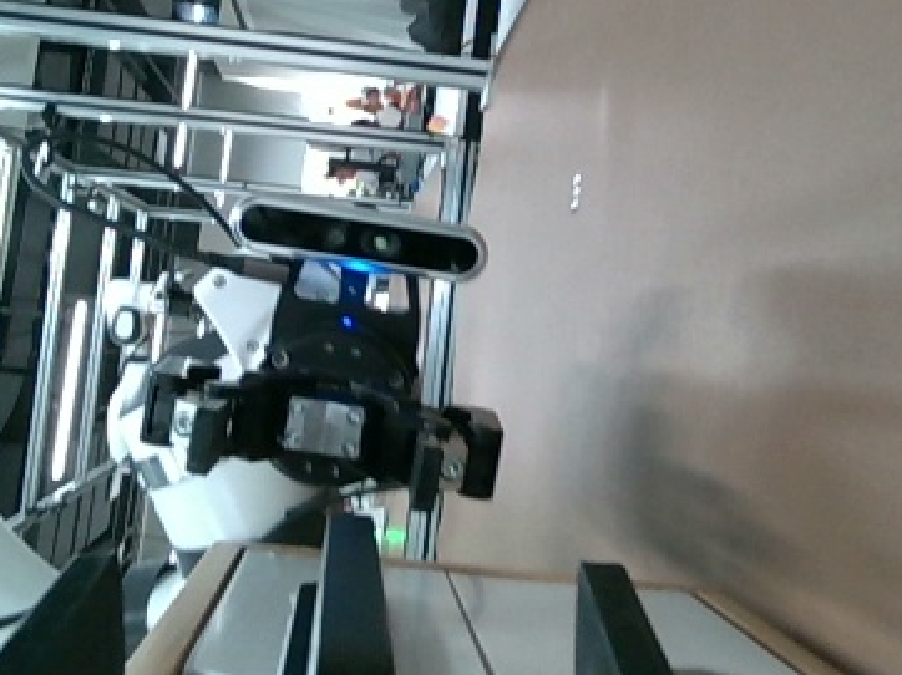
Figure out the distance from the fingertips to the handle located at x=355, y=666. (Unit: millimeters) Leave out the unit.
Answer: 17
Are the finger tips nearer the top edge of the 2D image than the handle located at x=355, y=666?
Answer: yes
